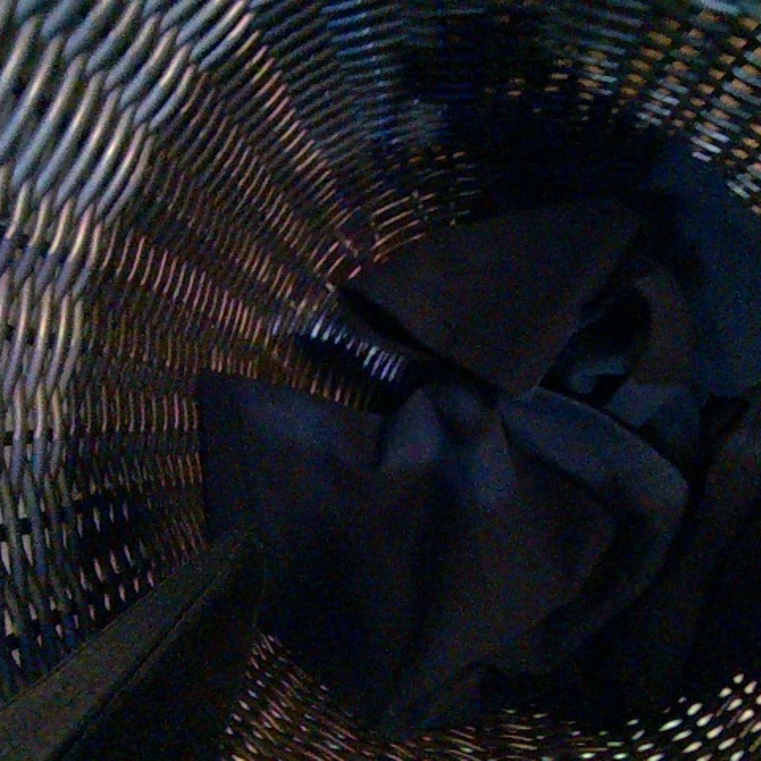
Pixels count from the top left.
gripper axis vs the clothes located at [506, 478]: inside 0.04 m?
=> No
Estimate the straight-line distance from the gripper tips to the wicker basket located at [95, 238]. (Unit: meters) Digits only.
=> 0.199
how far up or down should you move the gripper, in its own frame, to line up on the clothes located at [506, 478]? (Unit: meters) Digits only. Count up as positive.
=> -0.100
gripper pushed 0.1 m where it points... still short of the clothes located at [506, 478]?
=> Yes
